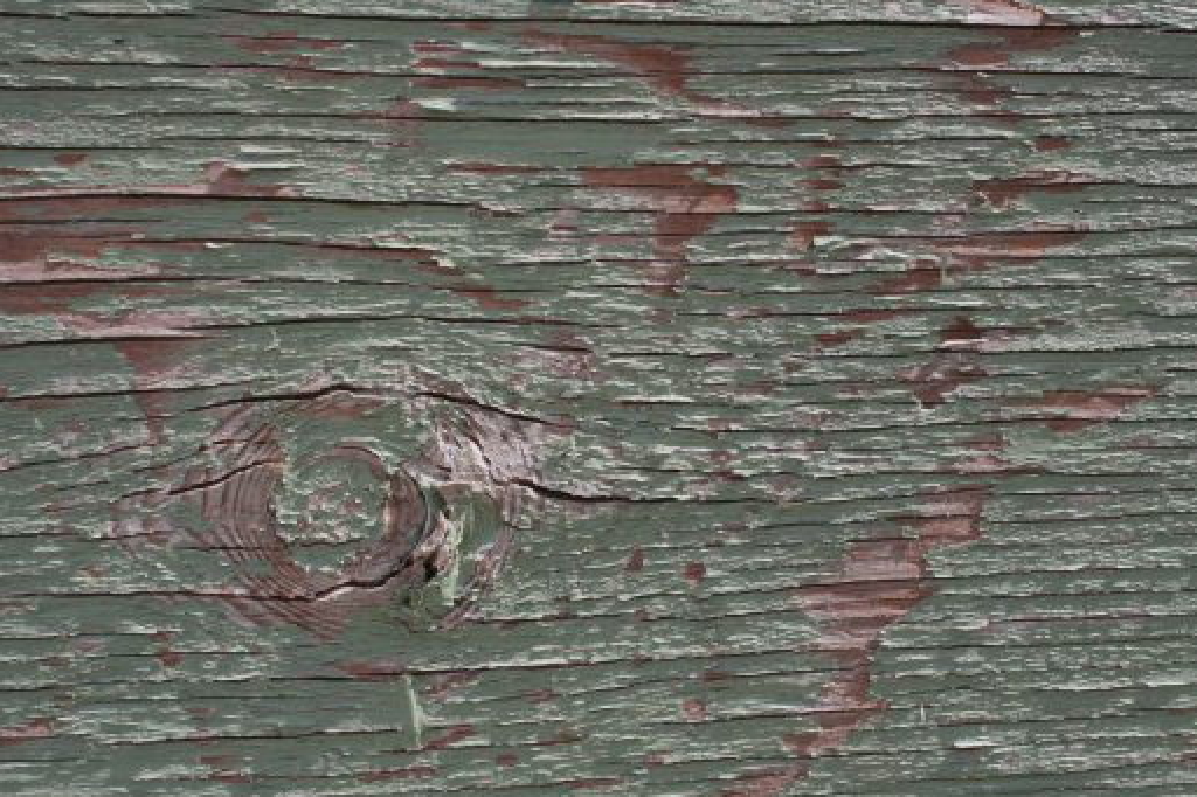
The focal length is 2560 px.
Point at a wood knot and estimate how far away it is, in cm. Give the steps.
Position in the image: (358, 503)
Edges: (171, 522), (527, 484)
Size in pixels = √((527 − 171)² + (522 − 484)²) = 358 px
Real size ≈ 5.2 cm
Depth = focal length × real size ÷ size in pixels = 2560 × 5.2 ÷ 358 = 37.2 cm
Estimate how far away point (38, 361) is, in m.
0.364
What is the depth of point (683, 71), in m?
0.376
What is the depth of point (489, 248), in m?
0.373
